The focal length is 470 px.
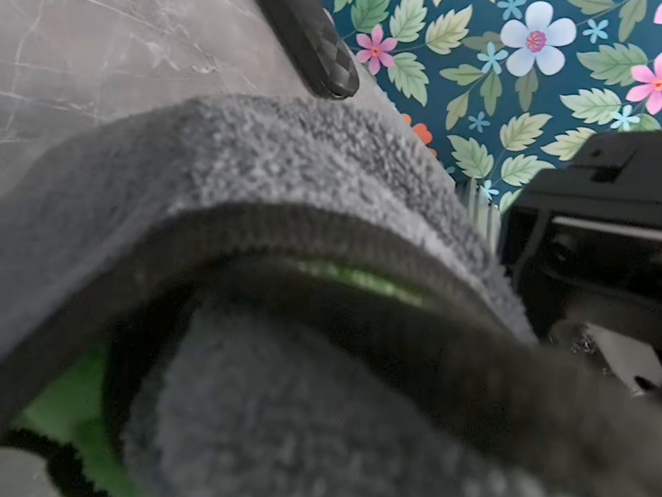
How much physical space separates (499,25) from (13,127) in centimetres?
53.2

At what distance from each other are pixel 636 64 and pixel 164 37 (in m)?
0.537

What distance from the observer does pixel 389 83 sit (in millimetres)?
640

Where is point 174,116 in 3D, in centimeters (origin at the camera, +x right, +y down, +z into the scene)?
(-2.4, -1.9, 7.3)

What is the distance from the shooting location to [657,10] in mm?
500

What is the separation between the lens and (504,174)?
0.667 metres

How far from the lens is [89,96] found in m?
0.276

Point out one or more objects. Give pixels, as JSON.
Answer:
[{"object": "cloth", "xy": [322, 165]}]

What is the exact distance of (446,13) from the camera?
0.569m

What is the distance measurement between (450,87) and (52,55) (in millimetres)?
488

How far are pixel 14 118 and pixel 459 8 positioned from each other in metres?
0.506

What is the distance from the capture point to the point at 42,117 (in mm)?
251

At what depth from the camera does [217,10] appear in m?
0.401

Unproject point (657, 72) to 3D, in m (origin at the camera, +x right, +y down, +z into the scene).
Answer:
(0.399, -0.201, 0.536)

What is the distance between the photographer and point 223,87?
365mm
